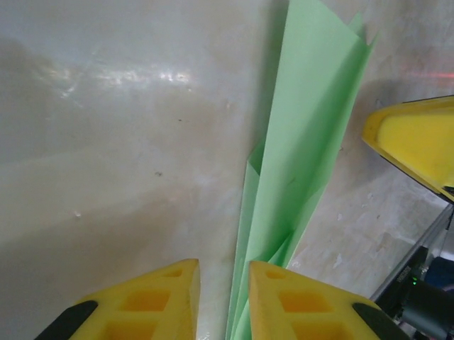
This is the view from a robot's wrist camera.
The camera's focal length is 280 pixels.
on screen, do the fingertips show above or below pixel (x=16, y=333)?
In the frame, the fingertips are above pixel (x=16, y=333).
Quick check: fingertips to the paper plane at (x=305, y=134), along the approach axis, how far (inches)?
Around 2.3 in forward.
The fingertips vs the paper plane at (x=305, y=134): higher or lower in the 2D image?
The fingertips are lower in the 2D image.
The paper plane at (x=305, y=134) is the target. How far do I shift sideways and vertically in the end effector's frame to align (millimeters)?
Shift 39 mm right and 29 mm up.
